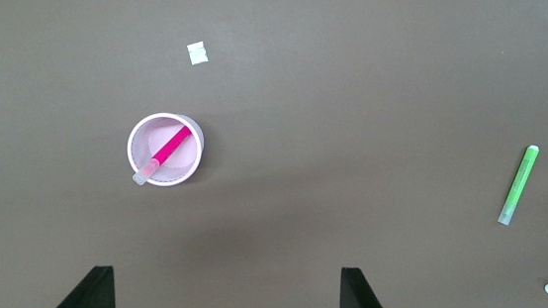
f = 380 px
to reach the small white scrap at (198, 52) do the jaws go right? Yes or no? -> No.
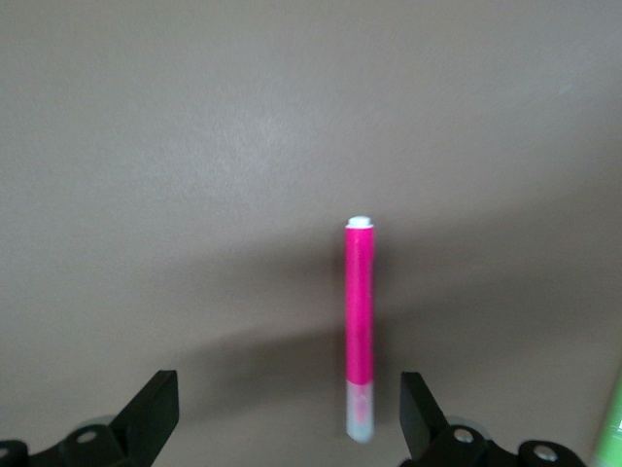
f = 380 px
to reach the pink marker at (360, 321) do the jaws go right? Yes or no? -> Yes.
